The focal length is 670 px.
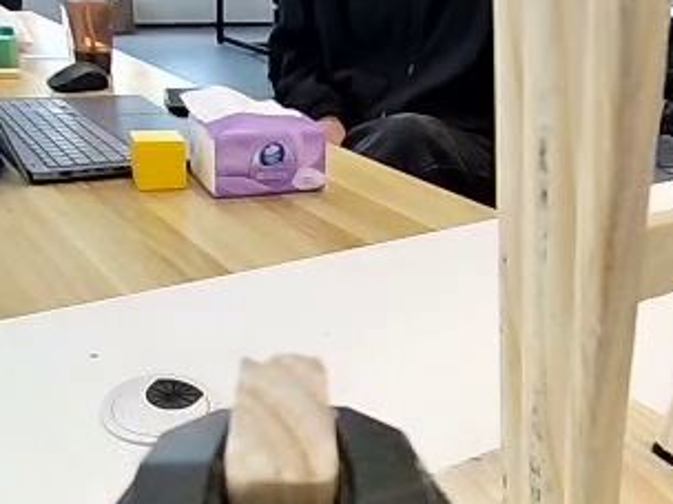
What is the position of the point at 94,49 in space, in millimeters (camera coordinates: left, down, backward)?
(398, -327, -1127)

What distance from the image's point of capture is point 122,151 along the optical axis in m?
0.724

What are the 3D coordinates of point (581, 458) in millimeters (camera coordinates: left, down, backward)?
(-75, 64, -207)

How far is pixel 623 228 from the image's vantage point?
17.8 centimetres

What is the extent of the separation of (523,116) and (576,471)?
110 mm

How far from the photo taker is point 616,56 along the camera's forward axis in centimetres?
16.1

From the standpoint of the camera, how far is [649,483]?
11.07 inches

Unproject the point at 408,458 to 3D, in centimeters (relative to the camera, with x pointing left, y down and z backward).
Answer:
(-0.8, 2.4, -7.5)

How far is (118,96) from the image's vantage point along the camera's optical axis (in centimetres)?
96.0

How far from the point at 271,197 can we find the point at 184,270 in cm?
18.5

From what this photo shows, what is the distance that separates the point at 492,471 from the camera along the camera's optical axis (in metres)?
0.274

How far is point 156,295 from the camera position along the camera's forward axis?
430 millimetres

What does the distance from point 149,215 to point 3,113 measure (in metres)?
0.339

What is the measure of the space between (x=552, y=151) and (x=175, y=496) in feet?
0.458

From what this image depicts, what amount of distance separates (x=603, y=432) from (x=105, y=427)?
218mm

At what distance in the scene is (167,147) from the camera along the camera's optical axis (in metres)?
0.657

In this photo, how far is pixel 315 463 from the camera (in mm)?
73

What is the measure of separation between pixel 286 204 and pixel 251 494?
0.587 metres
